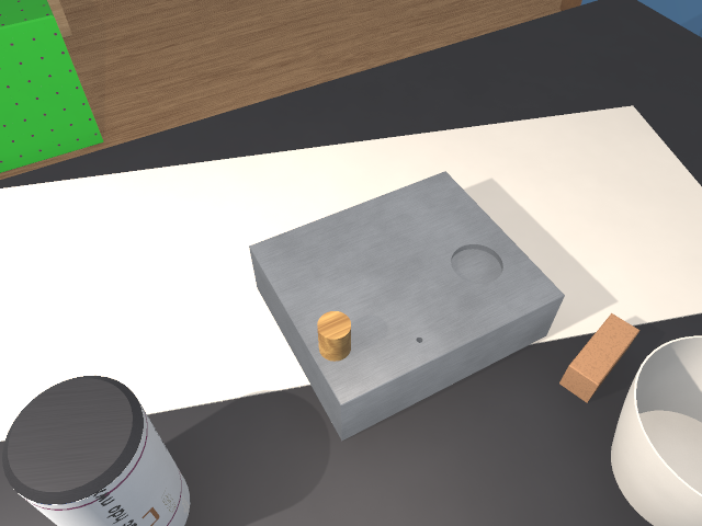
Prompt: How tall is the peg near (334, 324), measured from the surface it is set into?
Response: around 2.7 centimetres

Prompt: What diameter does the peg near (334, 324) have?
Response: around 2.2 centimetres

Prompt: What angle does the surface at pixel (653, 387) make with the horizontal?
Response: around 80 degrees

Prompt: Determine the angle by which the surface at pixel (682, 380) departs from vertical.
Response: around 10 degrees

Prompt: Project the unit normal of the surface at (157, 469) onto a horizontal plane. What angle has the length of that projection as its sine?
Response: around 90 degrees

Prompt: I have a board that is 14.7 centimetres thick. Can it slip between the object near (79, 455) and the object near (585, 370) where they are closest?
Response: yes

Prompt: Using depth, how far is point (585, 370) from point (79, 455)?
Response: around 32.2 centimetres

